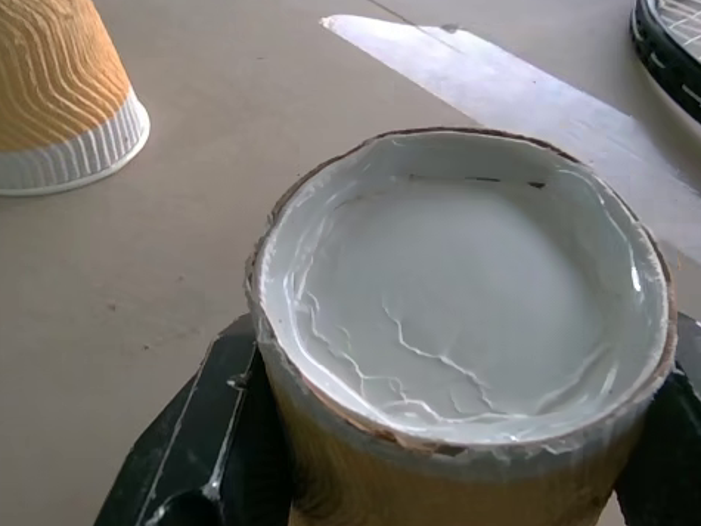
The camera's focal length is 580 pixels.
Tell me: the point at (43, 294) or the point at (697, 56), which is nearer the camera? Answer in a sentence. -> The point at (43, 294) is nearer.
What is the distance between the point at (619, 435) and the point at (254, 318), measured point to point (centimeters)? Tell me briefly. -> About 4.3 cm apart.
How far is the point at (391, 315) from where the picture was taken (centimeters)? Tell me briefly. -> Somewhere near 7.2 cm.
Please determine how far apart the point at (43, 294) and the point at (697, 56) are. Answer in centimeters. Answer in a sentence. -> I get 27.5 cm.
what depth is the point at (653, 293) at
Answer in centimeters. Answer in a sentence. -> I'd estimate 6.7 cm.
